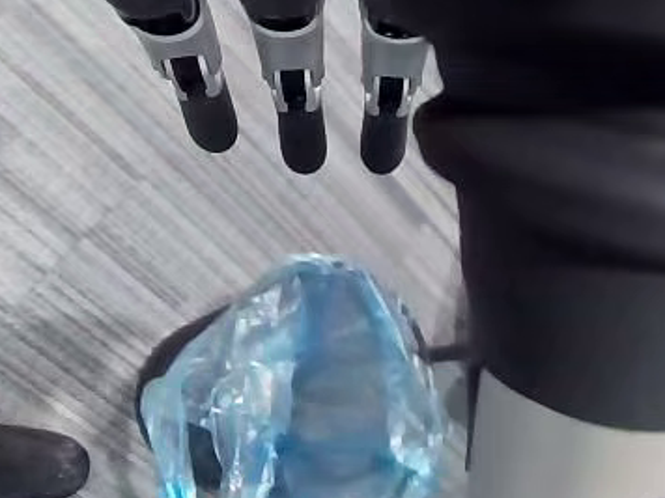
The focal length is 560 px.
> nearer the camera? the surface at (49,13) or the surface at (611,230)
The surface at (611,230).
> Is the surface at (286,329) nearer than 70 centimetres to the camera or not? Return a boolean.
True
> how far away is the surface at (79,32) from the surface at (49,13)
A rough figure will do. Spell it out.
Three centimetres.
> Camera-to-surface at (79,32) range? A rough figure will do. Spell it out.
Sixty-five centimetres.
> For this image, determine the depth of the surface at (27,310). A rough figure will do. Spell it out.
Fifty-nine centimetres.
> Compare the depth of the surface at (66,110) and the surface at (537,403). Which is farther?
The surface at (66,110).
